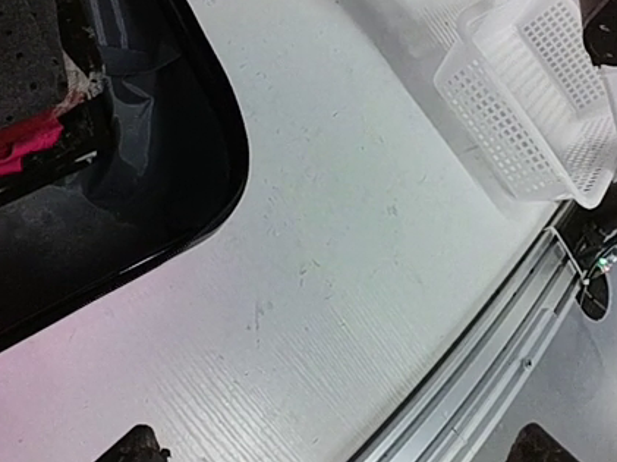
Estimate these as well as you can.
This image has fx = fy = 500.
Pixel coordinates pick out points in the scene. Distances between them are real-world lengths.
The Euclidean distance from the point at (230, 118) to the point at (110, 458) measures 10 inches.
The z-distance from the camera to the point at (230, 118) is 12 inches.
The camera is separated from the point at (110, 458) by 3 inches.
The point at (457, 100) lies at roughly 22 inches from the camera.
